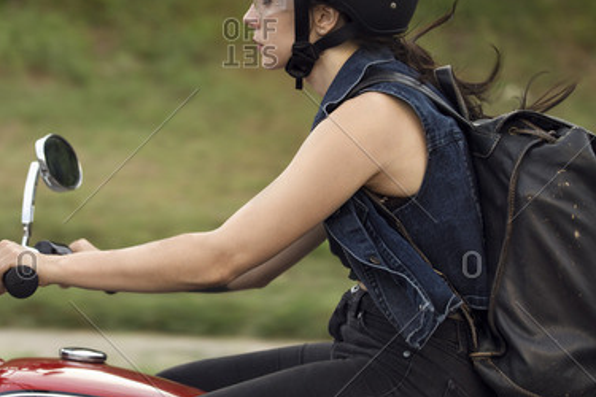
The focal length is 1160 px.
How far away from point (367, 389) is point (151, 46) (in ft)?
25.5

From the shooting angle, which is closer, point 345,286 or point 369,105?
point 369,105

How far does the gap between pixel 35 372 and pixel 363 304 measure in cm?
64

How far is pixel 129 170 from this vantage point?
25.6 feet

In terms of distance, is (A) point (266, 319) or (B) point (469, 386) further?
(A) point (266, 319)

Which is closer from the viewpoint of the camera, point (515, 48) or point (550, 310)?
point (550, 310)

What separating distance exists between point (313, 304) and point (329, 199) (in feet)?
12.2

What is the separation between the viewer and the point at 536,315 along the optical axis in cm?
207

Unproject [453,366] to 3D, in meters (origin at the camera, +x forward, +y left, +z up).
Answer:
(2.12, -0.29, -0.31)

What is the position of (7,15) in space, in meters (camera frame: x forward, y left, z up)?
(9.68, 2.42, 1.53)

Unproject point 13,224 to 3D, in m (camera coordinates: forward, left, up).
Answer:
(6.63, 1.63, -0.15)

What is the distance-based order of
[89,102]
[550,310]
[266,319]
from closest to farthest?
[550,310] → [266,319] → [89,102]

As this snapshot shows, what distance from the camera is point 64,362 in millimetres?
2261

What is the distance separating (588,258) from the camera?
6.80ft

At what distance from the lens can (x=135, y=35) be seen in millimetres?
9696

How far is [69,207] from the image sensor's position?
6.85 m

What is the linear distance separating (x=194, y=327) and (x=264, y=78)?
423 cm

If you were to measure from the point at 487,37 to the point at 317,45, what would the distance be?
808cm

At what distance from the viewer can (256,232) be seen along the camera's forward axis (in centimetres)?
208

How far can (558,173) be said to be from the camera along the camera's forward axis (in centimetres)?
210

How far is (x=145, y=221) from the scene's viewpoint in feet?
22.2

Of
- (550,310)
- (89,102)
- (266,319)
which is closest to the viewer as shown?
(550,310)

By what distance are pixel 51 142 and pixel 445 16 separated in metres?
0.86
